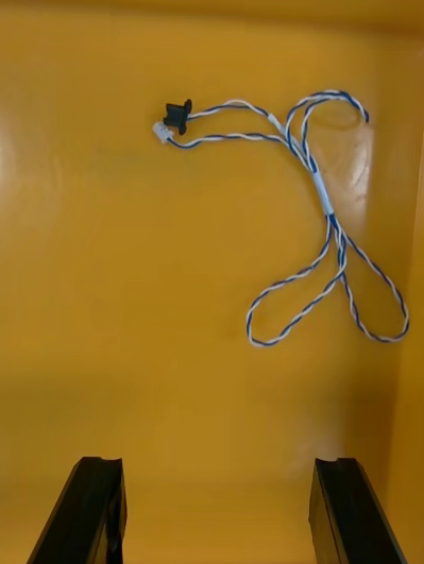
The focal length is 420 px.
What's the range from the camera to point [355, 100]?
0.186 meters
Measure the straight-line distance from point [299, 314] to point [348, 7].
0.135 meters
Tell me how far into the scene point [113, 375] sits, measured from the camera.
0.201 meters
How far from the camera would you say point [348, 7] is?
0.169 meters
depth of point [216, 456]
0.211 meters
